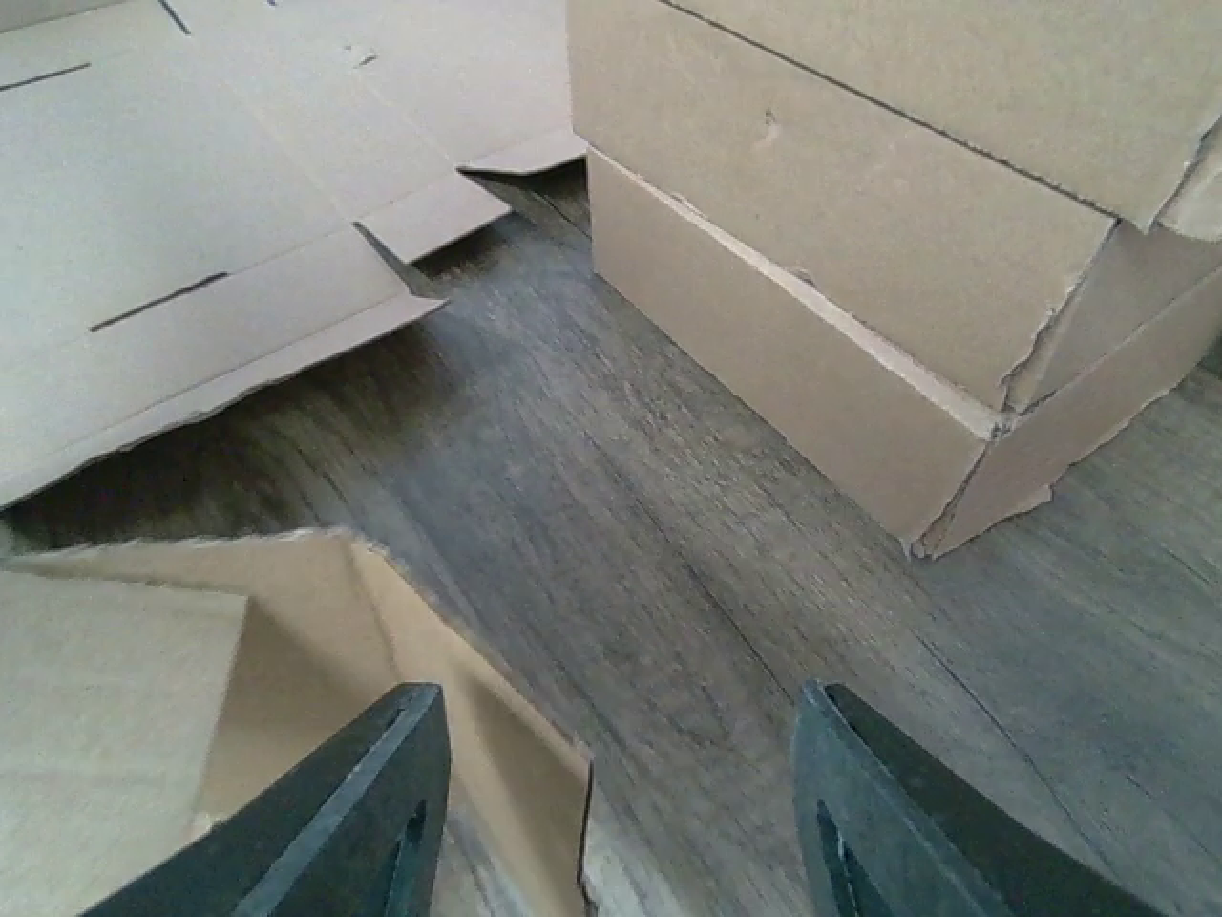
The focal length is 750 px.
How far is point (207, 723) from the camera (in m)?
0.103
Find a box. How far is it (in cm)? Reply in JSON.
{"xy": [1007, 285], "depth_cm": 17.0}
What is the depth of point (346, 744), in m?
0.073
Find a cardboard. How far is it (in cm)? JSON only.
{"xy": [337, 631], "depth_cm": 12.2}
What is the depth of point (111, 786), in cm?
9.6
